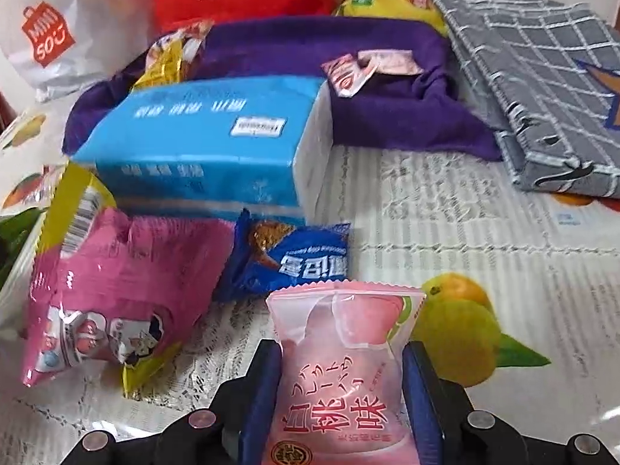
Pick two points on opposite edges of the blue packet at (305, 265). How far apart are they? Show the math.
True size ~ 5.8 cm
Endpoints: (230, 255), (347, 271)
Apparent size = sqrt((347 - 230)**2 + (271 - 255)**2) = 118 px
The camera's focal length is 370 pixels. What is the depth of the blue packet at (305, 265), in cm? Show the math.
Distance from the camera = focal length * true size / apparent size = 370 * 5.8 / 118 = 18.2 cm
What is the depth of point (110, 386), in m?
0.146
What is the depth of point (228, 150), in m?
0.165
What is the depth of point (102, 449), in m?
0.060
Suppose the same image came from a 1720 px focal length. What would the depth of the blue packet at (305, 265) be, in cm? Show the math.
Distance from the camera = focal length * true size / apparent size = 1720 * 5.8 / 118 = 84.5 cm
